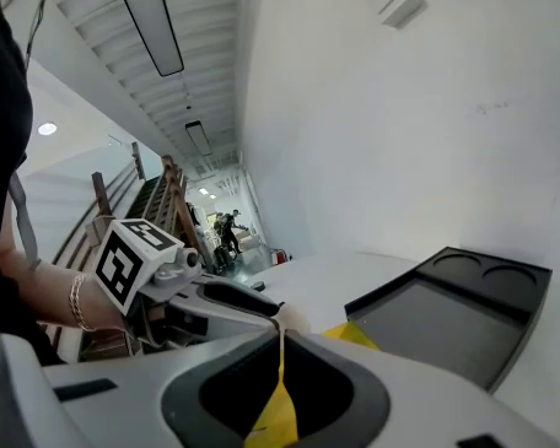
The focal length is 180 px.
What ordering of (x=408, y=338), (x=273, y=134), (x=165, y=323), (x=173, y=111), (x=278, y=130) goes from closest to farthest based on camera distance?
(x=165, y=323) → (x=408, y=338) → (x=278, y=130) → (x=273, y=134) → (x=173, y=111)

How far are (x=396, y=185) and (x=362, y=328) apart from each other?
0.373m

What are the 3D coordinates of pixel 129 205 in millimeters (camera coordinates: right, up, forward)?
(-3250, 447, 3376)

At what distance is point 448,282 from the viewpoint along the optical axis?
20.6 cm

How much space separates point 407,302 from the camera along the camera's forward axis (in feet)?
0.748

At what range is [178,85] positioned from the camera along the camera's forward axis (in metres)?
1.670

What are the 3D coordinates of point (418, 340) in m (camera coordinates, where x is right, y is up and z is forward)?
(0.162, -0.134, 0.160)

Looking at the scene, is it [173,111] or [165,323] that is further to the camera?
[173,111]

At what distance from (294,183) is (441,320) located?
1.116 meters

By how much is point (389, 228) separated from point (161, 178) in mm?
2782

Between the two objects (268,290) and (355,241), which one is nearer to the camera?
(268,290)

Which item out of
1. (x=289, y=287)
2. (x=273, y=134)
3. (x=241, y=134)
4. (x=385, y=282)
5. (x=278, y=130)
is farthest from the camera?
(x=241, y=134)

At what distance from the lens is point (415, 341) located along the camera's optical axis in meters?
0.160

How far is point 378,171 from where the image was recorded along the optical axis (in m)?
0.474

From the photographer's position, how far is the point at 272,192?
6.462 feet

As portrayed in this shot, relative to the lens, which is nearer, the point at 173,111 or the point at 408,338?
the point at 408,338

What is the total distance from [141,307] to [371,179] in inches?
23.14

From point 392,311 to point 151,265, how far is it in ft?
0.995

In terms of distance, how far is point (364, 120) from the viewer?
458 millimetres

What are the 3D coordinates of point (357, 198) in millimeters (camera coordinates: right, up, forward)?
(269, 92, 610)

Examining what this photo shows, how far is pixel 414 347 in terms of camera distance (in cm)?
15.3

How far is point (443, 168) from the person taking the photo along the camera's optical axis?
0.942 ft

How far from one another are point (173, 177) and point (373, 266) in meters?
3.209
